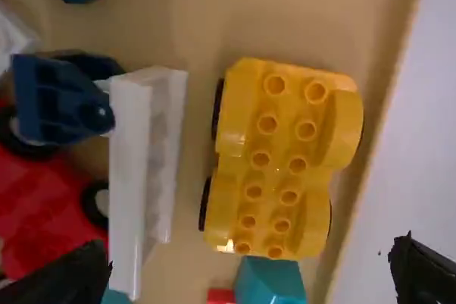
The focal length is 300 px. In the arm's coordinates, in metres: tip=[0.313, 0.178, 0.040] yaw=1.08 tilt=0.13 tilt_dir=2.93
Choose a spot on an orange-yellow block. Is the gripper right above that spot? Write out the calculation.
Orange-yellow block: at (292, 118)
Where the gripper would land: (253, 193)
Gap right in the picture ≈ 0.016 m
Gap up in the picture ≈ 0.034 m
Picture right, in the arm's axes = (cos(yaw), sin(yaw)) = (cos(1.08), sin(1.08)) = (0.471, 0.882)
Picture up, in the arm's axes = (-sin(yaw), cos(yaw)) = (-0.882, 0.471)
Move = gap right * picture right + gap up * picture up = 0.016 * (0.471, 0.882) + 0.034 * (-0.882, 0.471) = (-0.022, 0.030) m
Target = tip + move = (0.313, 0.178) + (-0.022, 0.030) = (0.291, 0.208) m
Length of the move = sqrt((-0.022)^2 + 0.030^2) = 0.037 m
Lined up (within 0.02 m)? 0.037 >= 0.02, so no
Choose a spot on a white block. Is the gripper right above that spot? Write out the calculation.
White block: at (147, 97)
Where the gripper would land: (253, 193)
Gap right in the picture ≈ -0.037 m
Gap up in the picture ≈ 0.046 m
Picture right, in the arm's axes = (cos(yaw), sin(yaw)) = (cos(1.08), sin(1.08)) = (0.471, 0.882)
Picture up, in the arm's axes = (-sin(yaw), cos(yaw)) = (-0.882, 0.471)
Move = gap right * picture right + gap up * picture up = -0.037 * (0.471, 0.882) + 0.046 * (-0.882, 0.471) = (-0.058, -0.011) m
Target = tip + move = (0.313, 0.178) + (-0.058, -0.011) = (0.255, 0.167) m
Length of the move = sqrt((-0.058)^2 + (-0.011)^2) = 0.059 m
Lined up (within 0.02 m)? 0.059 >= 0.02, so no
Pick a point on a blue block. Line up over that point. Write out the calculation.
Blue block: at (270, 289)
Where the gripper would land: (253, 193)
Gap right in the picture ≈ 0.009 m
Gap up in the picture ≈ -0.059 m
Picture right, in the arm's axes = (cos(yaw), sin(yaw)) = (cos(1.08), sin(1.08)) = (0.471, 0.882)
Picture up, in the arm's axes = (-sin(yaw), cos(yaw)) = (-0.882, 0.471)
Move = gap right * picture right + gap up * picture up = 0.009 * (0.471, 0.882) + (-0.059) * (-0.882, 0.471) = (0.056, -0.020) m
Target = tip + move = (0.313, 0.178) + (0.056, -0.020) = (0.369, 0.158) m
Length of the move = sqrt(0.056^2 + (-0.020)^2) = 0.059 m
Already lined up (within 0.02 m)? 0.059 >= 0.02, so no
